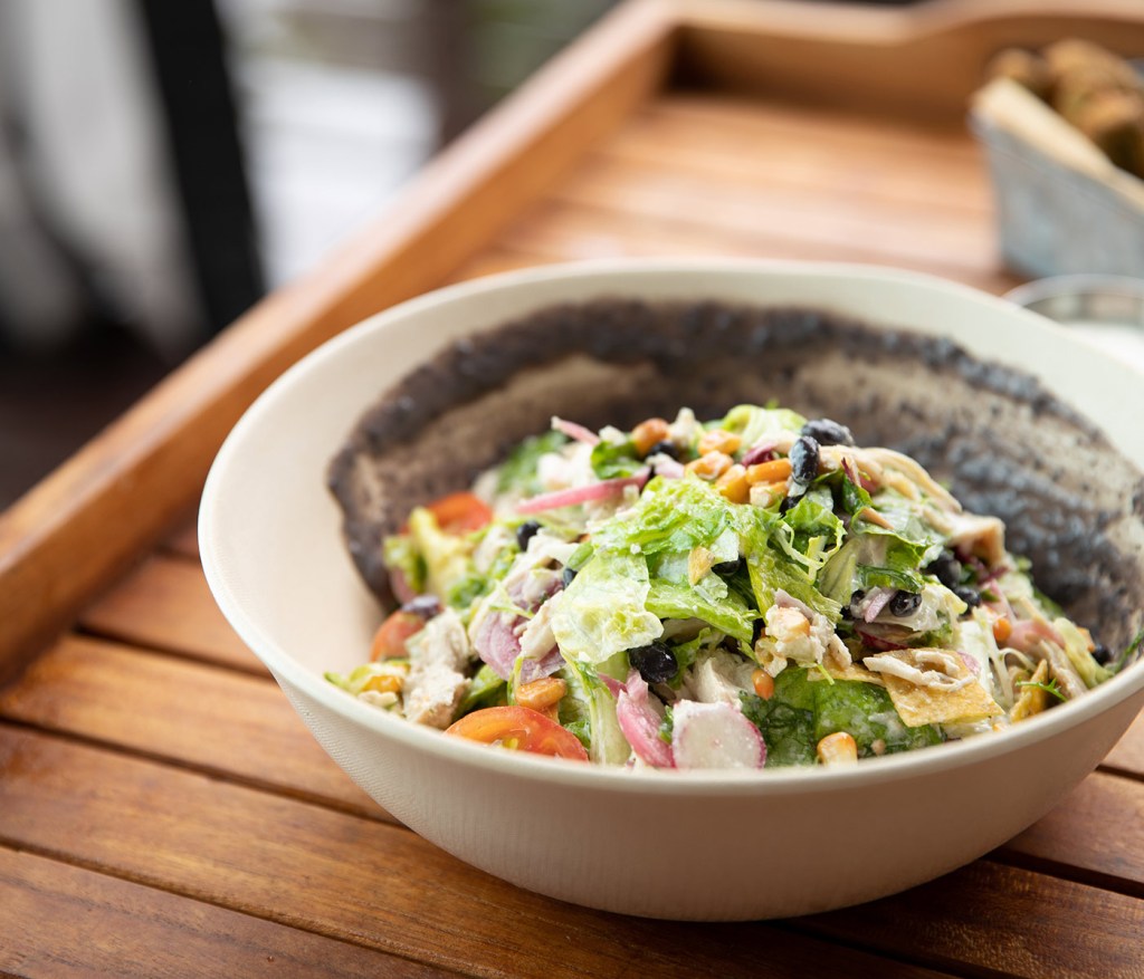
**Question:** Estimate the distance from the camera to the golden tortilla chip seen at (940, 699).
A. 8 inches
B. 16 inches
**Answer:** B

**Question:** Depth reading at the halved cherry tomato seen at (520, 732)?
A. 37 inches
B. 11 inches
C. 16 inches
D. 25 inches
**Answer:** C

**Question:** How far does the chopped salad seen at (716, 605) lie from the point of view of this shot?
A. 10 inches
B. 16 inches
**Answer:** B

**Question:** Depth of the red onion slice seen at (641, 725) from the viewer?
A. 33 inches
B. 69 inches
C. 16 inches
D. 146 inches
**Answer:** C

